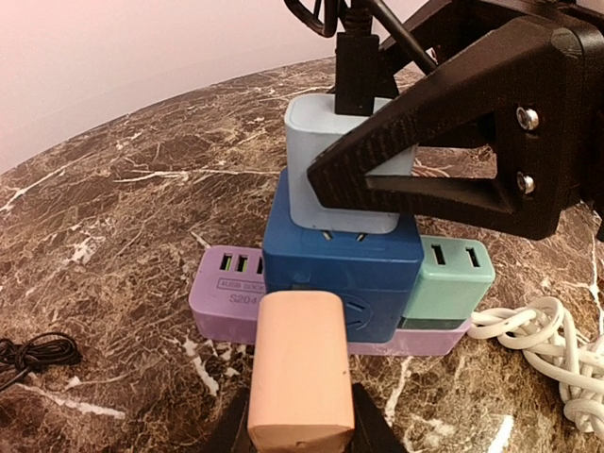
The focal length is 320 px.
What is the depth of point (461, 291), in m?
0.130
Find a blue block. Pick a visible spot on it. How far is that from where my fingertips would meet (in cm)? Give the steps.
Where the fingertips would meet: at (301, 399), depth ≈ 9.2 cm
Blue block: at (370, 269), depth ≈ 11.0 cm
Forward = object depth − fingertip depth = 11.0 − 9.2 = 1.8 cm
Right of the fingertips ≈ 2.4 cm
Down from the fingertips ≈ -4.0 cm
Total distance = √(forward² + right² + down²) = √(1.8² + 2.4² + (-4.0)²) = 5.0 cm
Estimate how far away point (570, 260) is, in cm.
23.3
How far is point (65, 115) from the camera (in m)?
0.369
